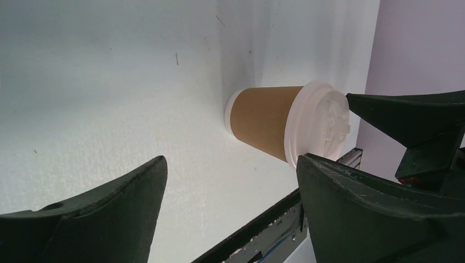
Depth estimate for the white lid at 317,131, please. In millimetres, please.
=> 221 mm
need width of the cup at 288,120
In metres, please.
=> 0.082 m
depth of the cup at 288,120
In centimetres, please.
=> 20.8 cm
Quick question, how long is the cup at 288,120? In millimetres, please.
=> 130 mm
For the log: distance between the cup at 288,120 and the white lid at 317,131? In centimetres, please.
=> 3.4 cm
